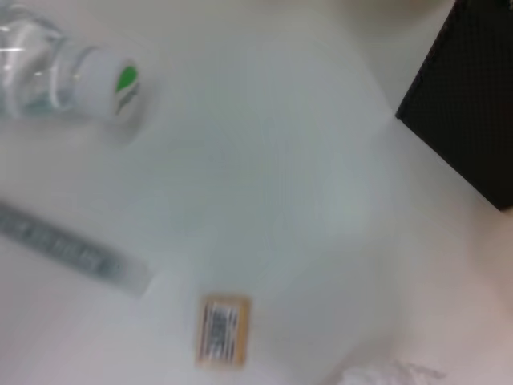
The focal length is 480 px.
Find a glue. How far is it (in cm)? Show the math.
Pixel: (64, 244)
Edges: (64, 264), (78, 234)
Size in pixels = √((78 − 64)² + (264 − 234)²) = 33 px
Real size ≈ 1.6 cm
Distance from the camera = focal length × real size / size in pixels = 480 × 1.6 / 33 = 23.3 cm
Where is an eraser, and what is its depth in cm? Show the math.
Pixel: (223, 330)
Edges: (220, 366), (225, 294)
Size in pixels = √((225 − 220)² + (366 − 294)²) = 72 px
Real size ≈ 3.2 cm
Distance from the camera = focal length × real size / size in pixels = 480 × 3.2 / 72 = 21.3 cm
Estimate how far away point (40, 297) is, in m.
0.24
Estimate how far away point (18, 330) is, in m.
0.24
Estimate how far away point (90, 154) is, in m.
0.25
